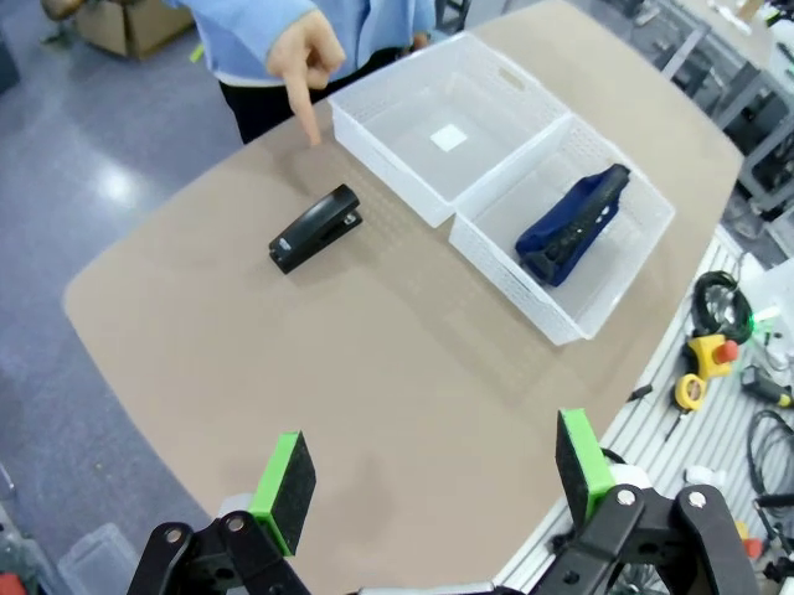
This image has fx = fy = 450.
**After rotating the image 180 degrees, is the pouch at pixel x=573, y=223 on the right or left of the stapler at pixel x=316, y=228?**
left

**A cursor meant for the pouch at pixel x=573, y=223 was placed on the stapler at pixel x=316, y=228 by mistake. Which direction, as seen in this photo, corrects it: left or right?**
right

